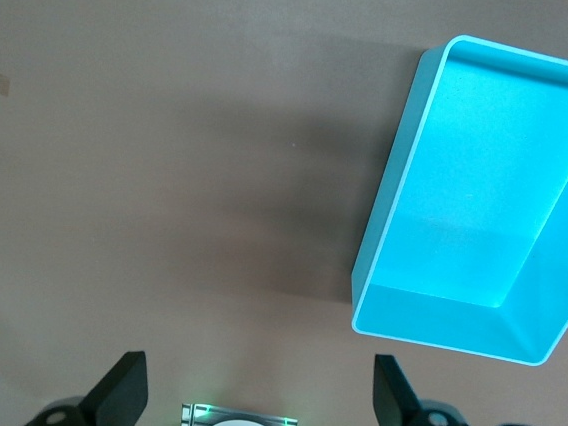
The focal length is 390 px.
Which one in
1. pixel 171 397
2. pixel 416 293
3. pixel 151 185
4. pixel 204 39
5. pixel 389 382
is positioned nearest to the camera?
pixel 389 382

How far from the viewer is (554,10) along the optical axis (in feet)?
1.306

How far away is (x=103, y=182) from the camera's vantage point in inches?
19.48

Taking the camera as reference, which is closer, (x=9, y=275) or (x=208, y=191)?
(x=208, y=191)

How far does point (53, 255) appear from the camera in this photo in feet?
1.771

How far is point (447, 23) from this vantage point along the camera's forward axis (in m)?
0.408

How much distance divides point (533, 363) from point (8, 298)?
0.719 meters

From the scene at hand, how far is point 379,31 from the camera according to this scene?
1.358 feet

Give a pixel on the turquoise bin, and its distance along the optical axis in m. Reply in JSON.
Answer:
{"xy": [392, 212], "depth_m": 0.391}

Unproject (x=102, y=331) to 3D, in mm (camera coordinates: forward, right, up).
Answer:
(588, -278, -182)

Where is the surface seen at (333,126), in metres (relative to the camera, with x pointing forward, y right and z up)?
(0.454, 0.058, 0.101)

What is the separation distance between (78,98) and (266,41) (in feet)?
0.754

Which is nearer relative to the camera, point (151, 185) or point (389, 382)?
point (389, 382)

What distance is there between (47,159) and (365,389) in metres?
0.565

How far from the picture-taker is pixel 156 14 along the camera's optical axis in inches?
16.48

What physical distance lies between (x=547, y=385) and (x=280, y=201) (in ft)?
1.685

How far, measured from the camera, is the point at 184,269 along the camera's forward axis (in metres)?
0.538

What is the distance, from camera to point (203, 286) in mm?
548
